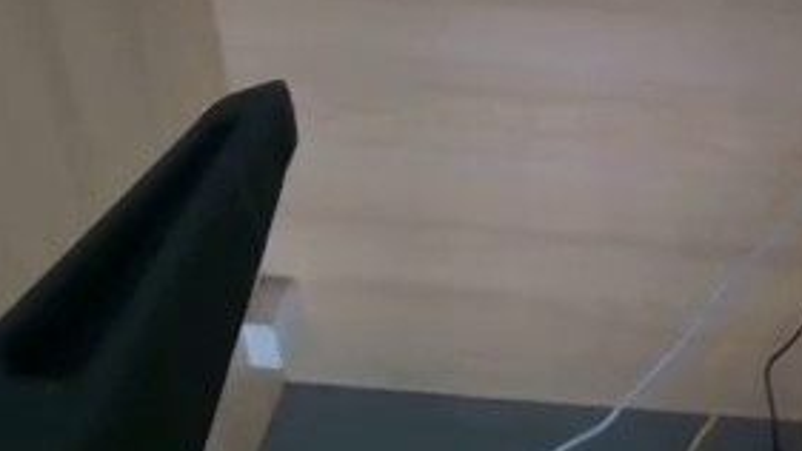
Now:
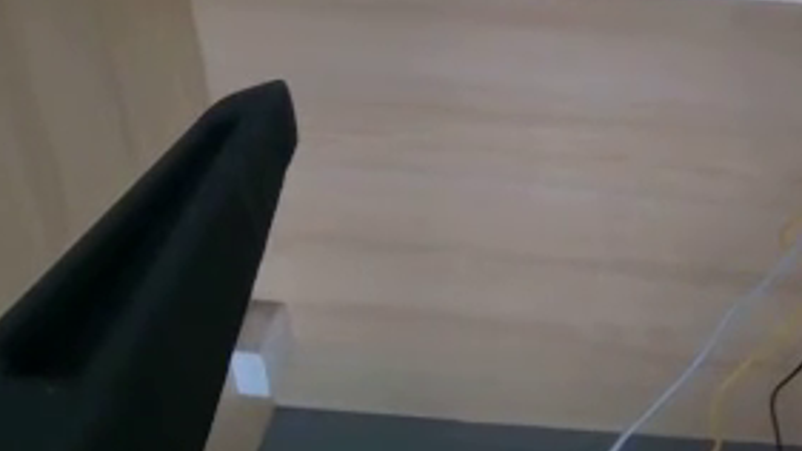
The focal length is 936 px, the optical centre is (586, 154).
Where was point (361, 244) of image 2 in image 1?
[369, 219]
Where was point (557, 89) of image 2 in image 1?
[558, 67]
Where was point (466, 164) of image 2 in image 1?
[471, 140]
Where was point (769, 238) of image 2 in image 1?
[761, 212]
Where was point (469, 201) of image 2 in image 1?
[473, 176]
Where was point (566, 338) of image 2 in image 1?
[566, 312]
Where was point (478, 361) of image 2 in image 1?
[481, 335]
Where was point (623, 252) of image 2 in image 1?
[621, 226]
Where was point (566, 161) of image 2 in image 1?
[566, 137]
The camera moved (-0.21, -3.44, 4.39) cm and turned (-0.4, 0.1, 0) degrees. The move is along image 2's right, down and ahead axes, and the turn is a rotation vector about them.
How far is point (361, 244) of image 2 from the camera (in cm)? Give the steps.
Match in image 1: (369, 219)
Lens distortion: small
Corrected for the turn = (369, 219) rotated by (0.4, -0.1, 0) degrees = (367, 212)
Shift in y = 212 - 244 = -32 px
Pixels from centre = 212 - 154 = 58 px
Depth = (focal length · move down - pixels from centre · move ahead) / shift = (936 · (-3.44) - 58 · 4.39) / (-32) = (-3219.84 - 254.62) / (-32) = -3474.46 / (-32) = 108.6 cm
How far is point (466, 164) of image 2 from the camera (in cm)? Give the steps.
Match in image 1: (471, 140)
Lens distortion: small
Corrected for the turn = (471, 140) rotated by (0.4, -0.1, 0) degrees = (469, 133)
Shift in y = 133 - 164 = -31 px
Pixels from centre = 133 - 154 = -21 px
Depth = (focal length · move down - pixels from centre · move ahead) / shift = (936 · (-3.44) - (-21) · 4.39) / (-31) = (-3219.84 - (-92.19)) / (-31) = -3127.65 / (-31) = 100.9 cm
